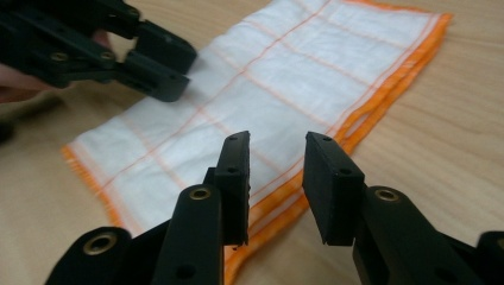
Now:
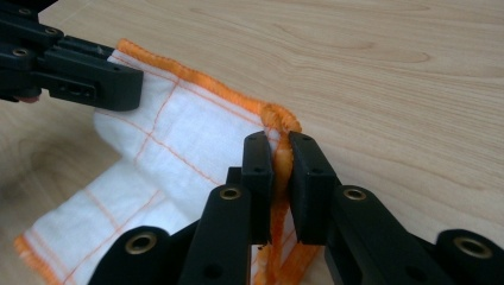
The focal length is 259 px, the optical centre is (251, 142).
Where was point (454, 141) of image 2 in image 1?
[463, 95]
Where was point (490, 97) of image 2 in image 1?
out of view
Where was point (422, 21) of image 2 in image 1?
out of view
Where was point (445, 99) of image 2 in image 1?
[461, 59]
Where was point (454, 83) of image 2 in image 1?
[473, 47]
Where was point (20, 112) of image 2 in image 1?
hidden
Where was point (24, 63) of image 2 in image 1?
moved
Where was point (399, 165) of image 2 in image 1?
[410, 110]
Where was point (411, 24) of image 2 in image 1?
out of view
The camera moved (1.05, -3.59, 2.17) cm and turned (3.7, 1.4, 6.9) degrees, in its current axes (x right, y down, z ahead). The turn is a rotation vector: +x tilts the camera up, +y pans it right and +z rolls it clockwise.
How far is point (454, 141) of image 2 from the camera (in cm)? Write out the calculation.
Match in image 1: (463, 95)
Lens distortion: small
With the camera's turn undone = (463, 95) rotated by (-3.7, -1.4, -6.9) degrees = (444, 89)
Shift in y = 89 - 141 = -52 px
Pixels from centre = 89 - 142 = -53 px
Depth = (focal length * move down - pixels from centre * move ahead) / shift = (259 * (-3.59) - (-53) * 2.17) / (-52) = (-929.81 - (-115.01)) / (-52) = -814.8 / (-52) = 15.7 cm
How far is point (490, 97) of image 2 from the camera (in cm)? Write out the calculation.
Match in image 1: out of view, so can't triangulate
Depth by eye ≈ 16.4 cm
